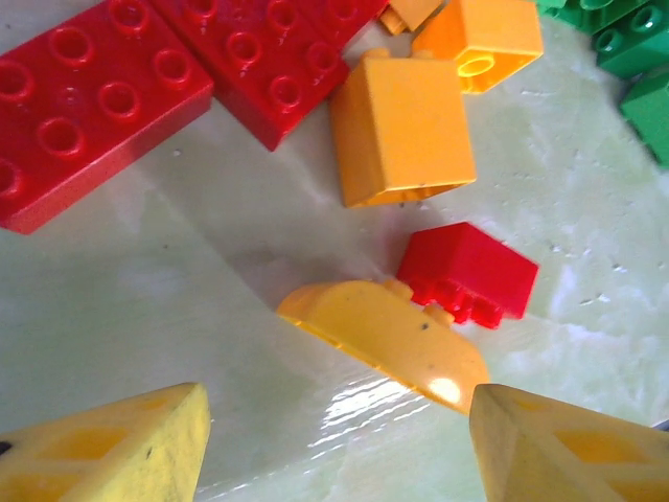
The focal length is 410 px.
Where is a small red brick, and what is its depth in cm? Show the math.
Location: (470, 274)
Opposite edges: (408, 246), (527, 305)
Apparent size = sqrt((527 - 408)^2 + (305 - 246)^2) = 133 px
True size: about 4.3 cm
Distance from the camera = focal length * true size / apparent size = 410 * 4.3 / 133 = 13.3 cm
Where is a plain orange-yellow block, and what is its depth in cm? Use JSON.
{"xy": [402, 131], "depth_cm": 11.7}
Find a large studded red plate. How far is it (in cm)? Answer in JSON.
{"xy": [94, 105], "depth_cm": 10.0}
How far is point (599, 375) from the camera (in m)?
0.179
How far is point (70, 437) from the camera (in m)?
0.069
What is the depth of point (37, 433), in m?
0.067
